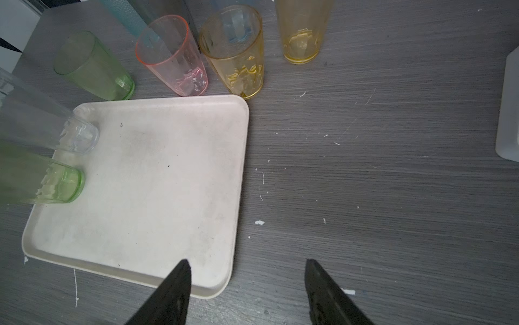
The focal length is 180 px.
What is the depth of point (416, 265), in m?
0.19
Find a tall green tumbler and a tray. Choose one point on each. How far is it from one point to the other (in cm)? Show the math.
Tall green tumbler: at (85, 64), depth ≈ 28.1 cm
Tray: at (152, 213), depth ≈ 27.9 cm
Difference across the image ≈ 23.8 cm
Depth difference = 28.1 - 27.9 = 0.2 cm
Total distance = √(difference across the image² + depth difference²) = √(23.8² + 0.2²) = 23.8 cm
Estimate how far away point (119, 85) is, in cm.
33.7
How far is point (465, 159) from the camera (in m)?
0.21
